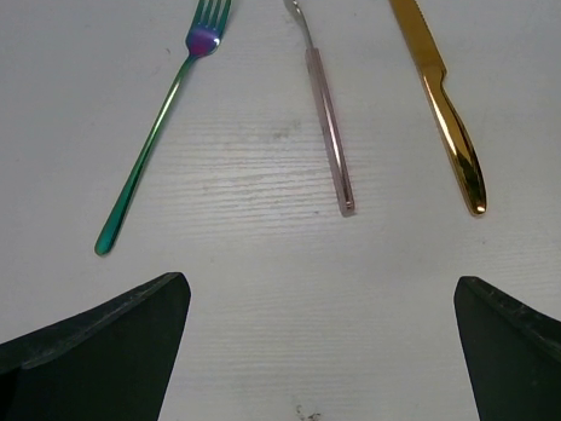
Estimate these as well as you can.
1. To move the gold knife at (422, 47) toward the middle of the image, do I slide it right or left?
left
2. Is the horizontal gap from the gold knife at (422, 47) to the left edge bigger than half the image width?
yes
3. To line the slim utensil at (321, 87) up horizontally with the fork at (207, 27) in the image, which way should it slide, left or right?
left
